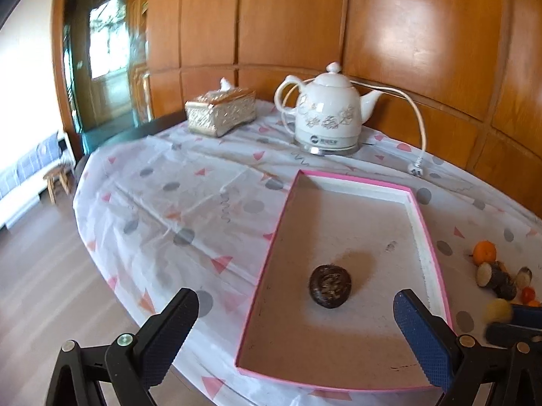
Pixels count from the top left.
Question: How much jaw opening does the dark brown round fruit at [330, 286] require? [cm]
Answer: Something like 4.1 cm.

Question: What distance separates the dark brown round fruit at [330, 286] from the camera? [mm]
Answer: The depth is 213 mm.

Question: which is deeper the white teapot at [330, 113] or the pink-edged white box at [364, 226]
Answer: The white teapot is the more distant one.

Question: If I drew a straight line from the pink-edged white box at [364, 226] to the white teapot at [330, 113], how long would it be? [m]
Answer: Looks like 0.250 m.

